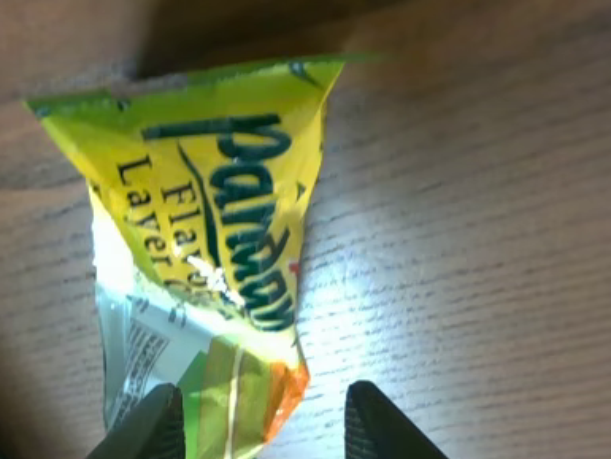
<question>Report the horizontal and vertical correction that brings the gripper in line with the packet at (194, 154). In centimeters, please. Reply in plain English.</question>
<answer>The alignment correction needed for the packet at (194, 154) in the end effector's frame is 1.0 cm to the left and 4.9 cm up.</answer>
